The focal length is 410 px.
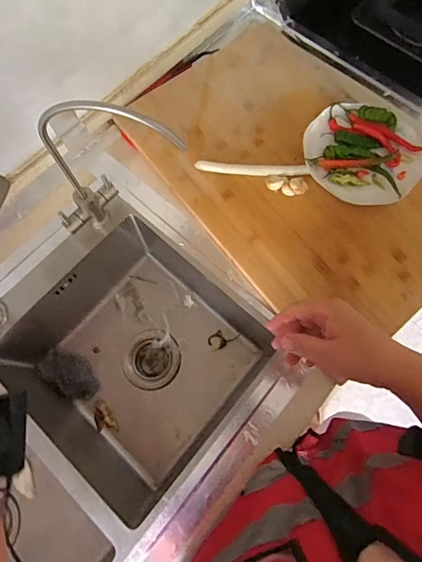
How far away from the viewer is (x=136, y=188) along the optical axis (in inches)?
28.12

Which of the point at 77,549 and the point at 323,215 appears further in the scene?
the point at 77,549

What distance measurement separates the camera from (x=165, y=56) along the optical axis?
72.1 centimetres

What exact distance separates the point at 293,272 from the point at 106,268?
1.288 ft

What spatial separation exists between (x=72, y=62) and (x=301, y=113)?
0.396 m

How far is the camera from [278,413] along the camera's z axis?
0.614 meters

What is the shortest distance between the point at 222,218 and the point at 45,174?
314mm

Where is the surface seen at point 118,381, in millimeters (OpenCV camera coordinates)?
(-172, 181, 818)

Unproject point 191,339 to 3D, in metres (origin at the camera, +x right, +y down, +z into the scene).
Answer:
(-0.035, 0.106, 0.830)

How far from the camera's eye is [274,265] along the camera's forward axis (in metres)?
0.652

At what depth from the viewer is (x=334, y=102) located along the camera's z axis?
0.694 metres

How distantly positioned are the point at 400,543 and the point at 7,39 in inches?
25.67

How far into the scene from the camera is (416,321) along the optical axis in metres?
1.381

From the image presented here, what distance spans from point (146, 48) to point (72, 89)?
15.9 cm

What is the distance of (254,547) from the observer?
36.5cm

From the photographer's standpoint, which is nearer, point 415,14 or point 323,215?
point 323,215

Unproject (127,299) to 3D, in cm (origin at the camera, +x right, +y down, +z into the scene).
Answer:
(-16.6, 3.0, 84.3)

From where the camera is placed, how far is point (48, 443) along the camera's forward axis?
60.9cm

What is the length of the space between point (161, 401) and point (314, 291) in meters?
0.369

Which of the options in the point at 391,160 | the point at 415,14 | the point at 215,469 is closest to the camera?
the point at 215,469

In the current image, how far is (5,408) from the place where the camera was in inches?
15.58

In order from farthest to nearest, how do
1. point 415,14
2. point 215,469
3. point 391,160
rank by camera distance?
point 415,14, point 391,160, point 215,469

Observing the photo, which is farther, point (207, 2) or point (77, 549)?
point (77, 549)
